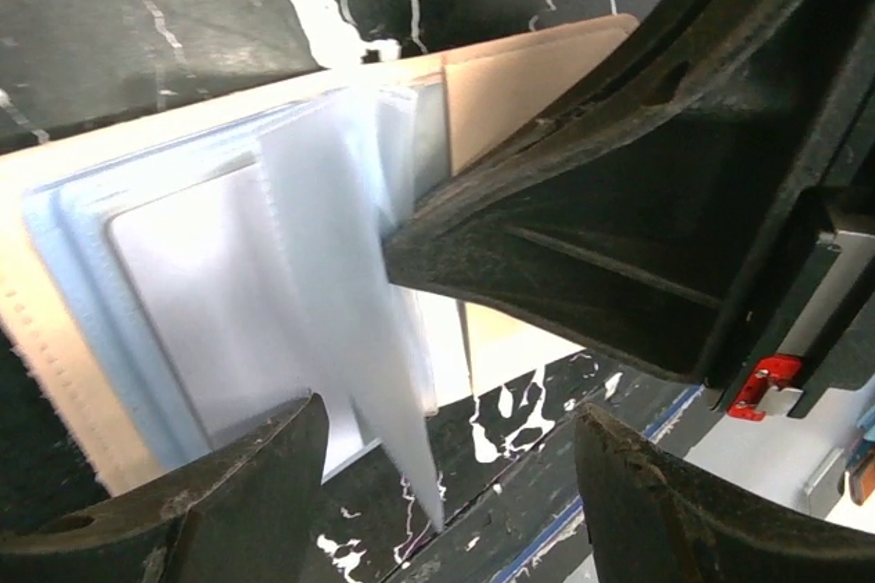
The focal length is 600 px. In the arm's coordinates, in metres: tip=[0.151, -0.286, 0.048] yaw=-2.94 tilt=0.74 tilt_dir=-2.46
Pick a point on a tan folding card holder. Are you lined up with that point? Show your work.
Tan folding card holder: pixel (503, 75)
Where the gripper would land if it went straight down: (383, 356)
Gap right in the image ~ 0.036 m
Gap up in the image ~ 0.070 m
Image right, in the arm's axes = (cos(yaw), sin(yaw)) = (cos(-2.94), sin(-2.94)) = (-0.980, -0.200)
Image up, in the arm's axes = (-sin(yaw), cos(yaw)) = (0.200, -0.980)
Move = gap right * image right + gap up * image up = 0.036 * (-0.980, -0.200) + 0.070 * (0.200, -0.980) = (-0.021, -0.076) m
Goal = tip + move = (0.151, -0.286) + (-0.021, -0.076) = (0.130, -0.362) m
Length of the move = sqrt((-0.021)**2 + (-0.076)**2) = 0.079 m
Lined up (within 0.02 m)? 0.079 >= 0.02, so no
